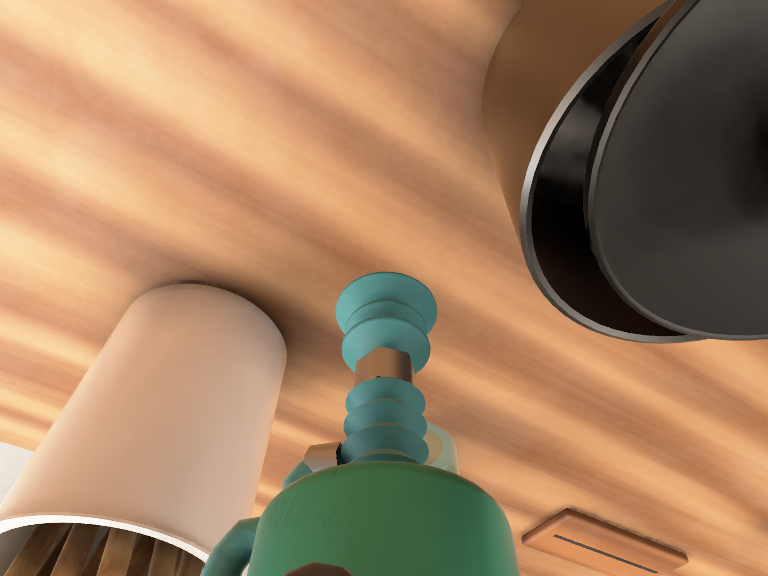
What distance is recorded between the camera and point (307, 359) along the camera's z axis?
279 mm

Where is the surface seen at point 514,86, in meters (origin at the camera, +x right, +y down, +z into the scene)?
(0.037, -0.057, 0.144)

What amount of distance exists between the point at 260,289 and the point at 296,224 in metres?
0.04

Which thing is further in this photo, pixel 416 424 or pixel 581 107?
pixel 581 107

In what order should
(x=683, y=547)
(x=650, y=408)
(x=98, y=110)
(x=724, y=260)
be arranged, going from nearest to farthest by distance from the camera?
(x=724, y=260)
(x=98, y=110)
(x=650, y=408)
(x=683, y=547)

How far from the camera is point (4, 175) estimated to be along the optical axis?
21.4 cm

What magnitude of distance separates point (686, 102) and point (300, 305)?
0.19 meters

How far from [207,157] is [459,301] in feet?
0.44

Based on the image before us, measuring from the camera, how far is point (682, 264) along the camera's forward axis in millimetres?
127

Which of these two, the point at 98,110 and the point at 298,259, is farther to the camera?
the point at 298,259

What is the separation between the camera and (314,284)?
0.25m

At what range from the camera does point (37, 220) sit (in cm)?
22.7

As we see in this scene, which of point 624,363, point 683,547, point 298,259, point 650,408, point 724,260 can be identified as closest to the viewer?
point 724,260

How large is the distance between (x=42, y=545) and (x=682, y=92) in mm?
225

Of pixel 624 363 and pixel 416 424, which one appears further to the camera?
pixel 624 363

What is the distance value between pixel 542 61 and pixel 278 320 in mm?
179

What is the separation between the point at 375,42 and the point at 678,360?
0.747 feet

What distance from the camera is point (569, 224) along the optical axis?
19.9cm

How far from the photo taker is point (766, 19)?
0.09m

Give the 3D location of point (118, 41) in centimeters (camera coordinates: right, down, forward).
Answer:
(-9.6, -8.9, 18.3)

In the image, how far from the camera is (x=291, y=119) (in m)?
0.20

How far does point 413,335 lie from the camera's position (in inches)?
4.32

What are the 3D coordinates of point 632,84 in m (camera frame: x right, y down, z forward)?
(0.049, -0.041, 0.101)
